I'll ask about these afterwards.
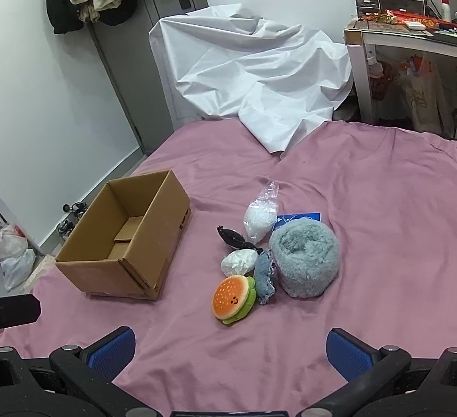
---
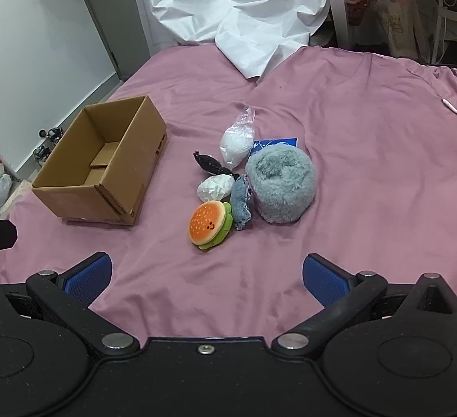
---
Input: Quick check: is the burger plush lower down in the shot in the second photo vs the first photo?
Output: No.
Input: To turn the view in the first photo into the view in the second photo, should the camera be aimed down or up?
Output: Down.
